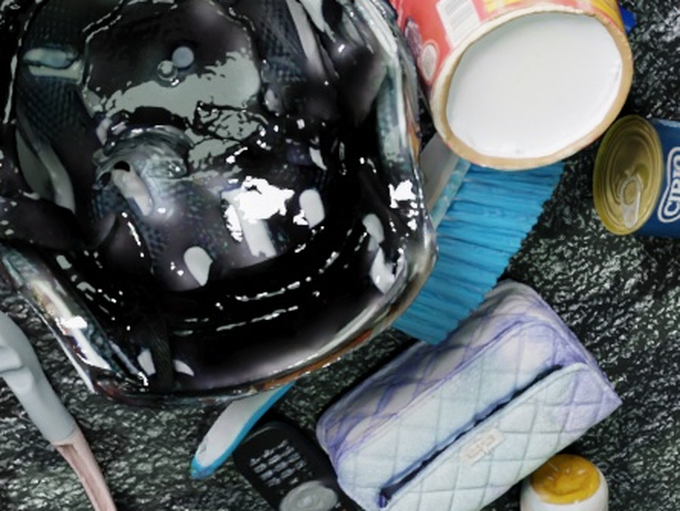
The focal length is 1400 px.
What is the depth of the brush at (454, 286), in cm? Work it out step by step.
Opposite edges: (450, 150), (198, 477)
Actual size across the line of sight ≈ 26.3 cm
Apparent size = sqrt((450 - 198)^2 + (477 - 150)^2) = 413 px
Distance from the camera = focal length * actual size / apparent size = 1400 * 26.3 / 413 = 89.2 cm
